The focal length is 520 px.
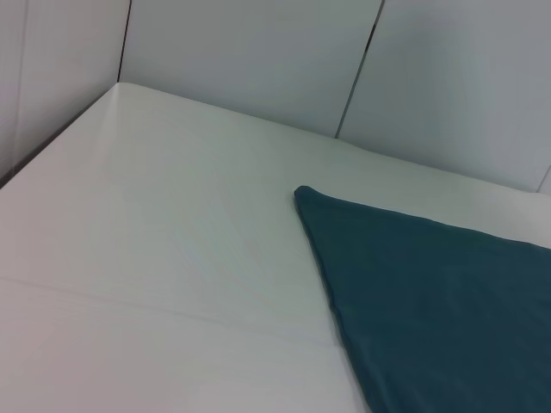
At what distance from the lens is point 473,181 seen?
0.924m

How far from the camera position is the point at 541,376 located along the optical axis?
42.2 centimetres

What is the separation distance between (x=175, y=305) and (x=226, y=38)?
1.908 feet

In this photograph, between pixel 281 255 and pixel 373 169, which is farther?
pixel 373 169

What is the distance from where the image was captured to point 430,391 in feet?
1.180

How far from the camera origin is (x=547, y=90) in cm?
90.5

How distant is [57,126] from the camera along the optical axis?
629 millimetres

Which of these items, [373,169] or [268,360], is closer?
[268,360]

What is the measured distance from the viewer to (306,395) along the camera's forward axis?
1.078ft

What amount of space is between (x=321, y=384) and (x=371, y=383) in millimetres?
38

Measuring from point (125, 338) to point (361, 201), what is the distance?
41.4 centimetres

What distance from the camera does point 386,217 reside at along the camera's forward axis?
636 millimetres

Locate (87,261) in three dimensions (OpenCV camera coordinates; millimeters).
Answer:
(-135, 39, 390)

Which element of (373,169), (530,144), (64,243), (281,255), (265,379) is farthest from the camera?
(530,144)

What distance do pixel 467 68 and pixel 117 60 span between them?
56.9cm

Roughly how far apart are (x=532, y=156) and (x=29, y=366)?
0.915m

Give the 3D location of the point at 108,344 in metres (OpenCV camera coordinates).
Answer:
(-0.098, 0.082, 0.321)

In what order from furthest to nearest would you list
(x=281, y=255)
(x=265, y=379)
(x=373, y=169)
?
(x=373, y=169) > (x=281, y=255) > (x=265, y=379)

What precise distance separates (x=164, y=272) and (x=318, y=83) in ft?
1.857

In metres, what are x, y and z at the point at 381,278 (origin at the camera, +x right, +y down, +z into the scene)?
(0.105, 0.065, 0.496)

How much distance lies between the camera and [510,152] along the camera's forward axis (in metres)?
0.948

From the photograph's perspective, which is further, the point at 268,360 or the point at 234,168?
the point at 234,168

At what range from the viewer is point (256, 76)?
871 mm
